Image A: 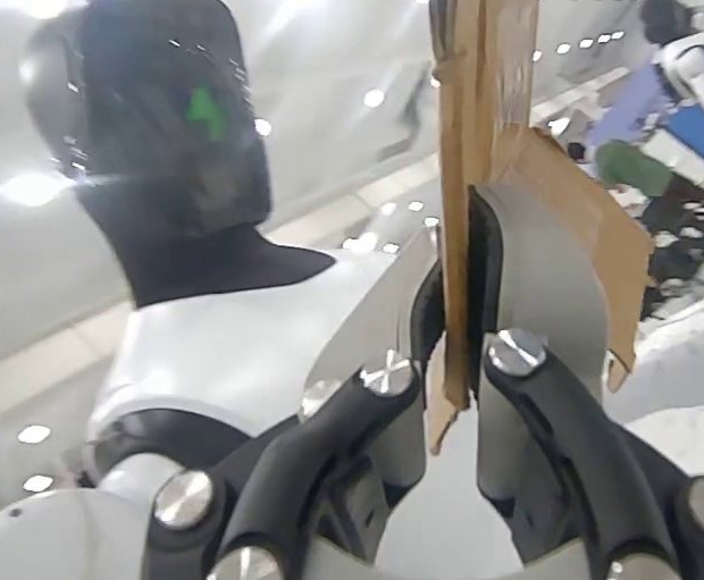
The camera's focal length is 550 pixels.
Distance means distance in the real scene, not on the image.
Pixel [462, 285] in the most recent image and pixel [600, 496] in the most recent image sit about 4.9 centimeters from each other.
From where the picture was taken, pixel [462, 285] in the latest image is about 10.7 centimeters away.
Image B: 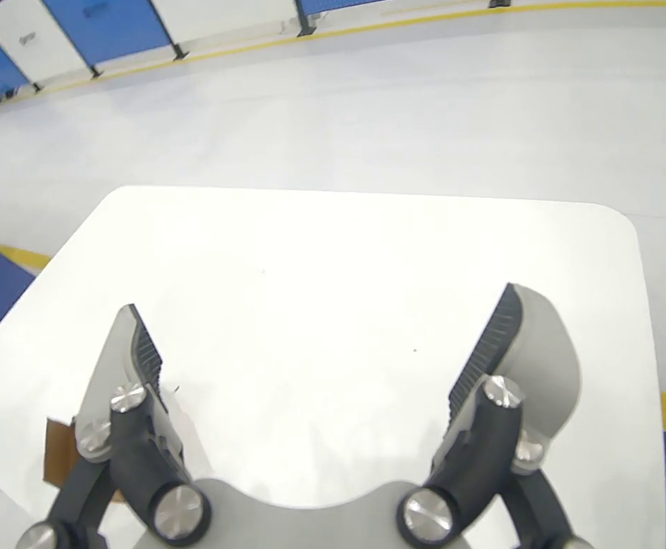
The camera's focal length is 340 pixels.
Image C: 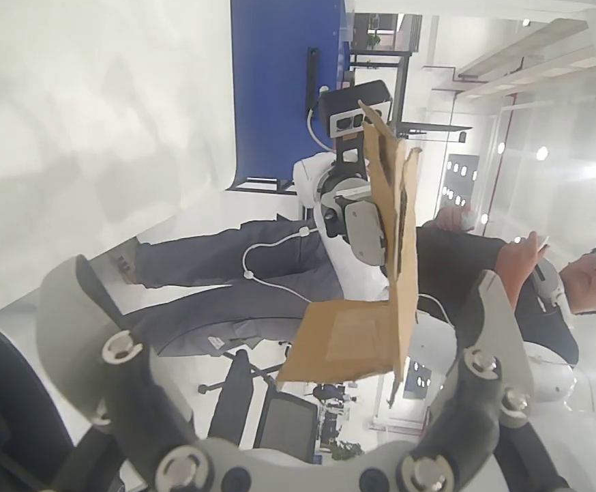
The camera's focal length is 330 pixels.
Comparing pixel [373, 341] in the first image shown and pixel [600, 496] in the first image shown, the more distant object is pixel [373, 341] in the first image shown.
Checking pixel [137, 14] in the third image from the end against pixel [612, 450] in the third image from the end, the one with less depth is pixel [612, 450] in the third image from the end.
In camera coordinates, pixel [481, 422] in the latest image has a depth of 6.7 centimeters.
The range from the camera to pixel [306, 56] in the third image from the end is 524.7 centimeters.
